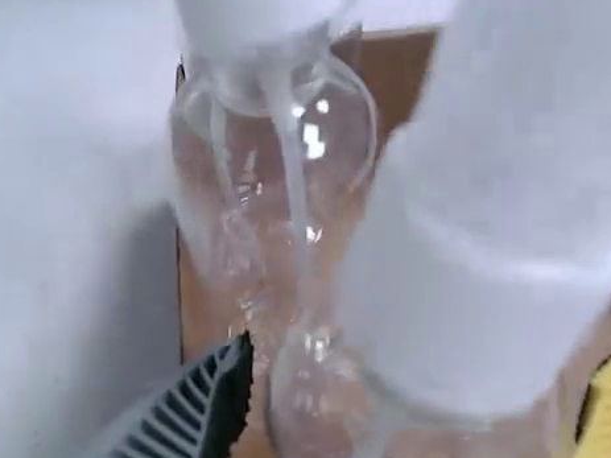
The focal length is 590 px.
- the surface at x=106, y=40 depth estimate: 29.2cm
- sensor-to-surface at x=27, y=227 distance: 21.5cm
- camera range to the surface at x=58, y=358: 18.3cm
